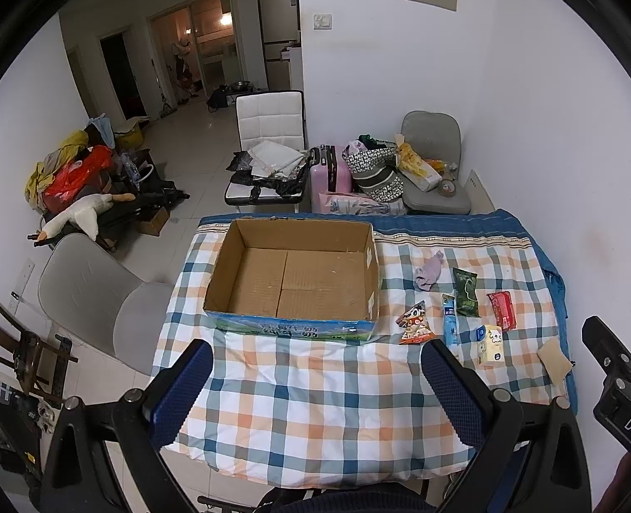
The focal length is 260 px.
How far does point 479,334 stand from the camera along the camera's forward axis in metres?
0.490

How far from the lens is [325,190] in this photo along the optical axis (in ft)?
4.439

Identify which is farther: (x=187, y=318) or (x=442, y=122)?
(x=442, y=122)

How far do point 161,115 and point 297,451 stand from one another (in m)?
4.817

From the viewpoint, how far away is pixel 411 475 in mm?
336

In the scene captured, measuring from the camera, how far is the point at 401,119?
124.9cm

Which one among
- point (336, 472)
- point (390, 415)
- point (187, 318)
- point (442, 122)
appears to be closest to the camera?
point (336, 472)

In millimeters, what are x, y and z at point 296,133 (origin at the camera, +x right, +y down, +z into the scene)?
(-107, -709, 1351)

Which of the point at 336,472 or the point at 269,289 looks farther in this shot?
the point at 269,289

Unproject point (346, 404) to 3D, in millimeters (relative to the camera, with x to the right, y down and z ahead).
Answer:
(60, 284, 429)

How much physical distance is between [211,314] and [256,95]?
49.76 inches

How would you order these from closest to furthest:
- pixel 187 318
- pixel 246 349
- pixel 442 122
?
pixel 246 349
pixel 187 318
pixel 442 122

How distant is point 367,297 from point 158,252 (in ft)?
5.350

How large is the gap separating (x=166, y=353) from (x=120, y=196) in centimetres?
147.3

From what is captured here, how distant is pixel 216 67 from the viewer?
10.677 ft

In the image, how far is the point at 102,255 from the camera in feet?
2.515

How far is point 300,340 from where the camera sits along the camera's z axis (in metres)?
0.505

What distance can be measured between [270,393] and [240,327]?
14.6 cm

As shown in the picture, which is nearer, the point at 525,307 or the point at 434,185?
the point at 525,307

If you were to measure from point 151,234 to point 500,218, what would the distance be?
7.048ft

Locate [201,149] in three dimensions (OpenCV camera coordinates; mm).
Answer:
(-1240, -1184, 2422)

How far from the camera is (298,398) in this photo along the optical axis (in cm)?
43.0

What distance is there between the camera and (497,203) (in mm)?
974
